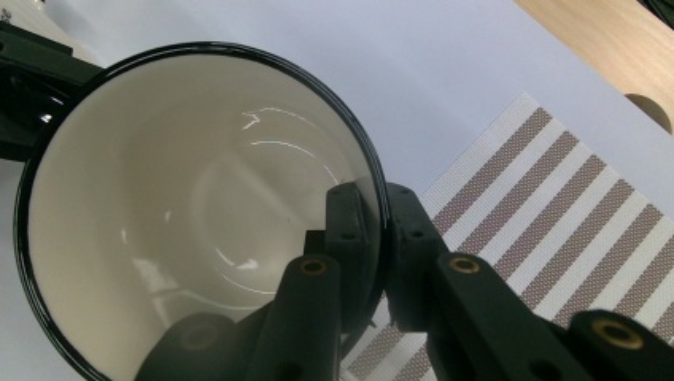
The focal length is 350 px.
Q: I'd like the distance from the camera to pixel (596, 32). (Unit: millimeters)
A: 261 mm
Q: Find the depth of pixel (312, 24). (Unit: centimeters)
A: 23.4 cm
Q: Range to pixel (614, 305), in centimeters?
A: 20.4 cm
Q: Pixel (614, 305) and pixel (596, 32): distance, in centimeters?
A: 20.1 cm
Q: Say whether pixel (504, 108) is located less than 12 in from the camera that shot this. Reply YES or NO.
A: YES
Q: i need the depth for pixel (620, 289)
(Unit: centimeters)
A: 20.6 cm
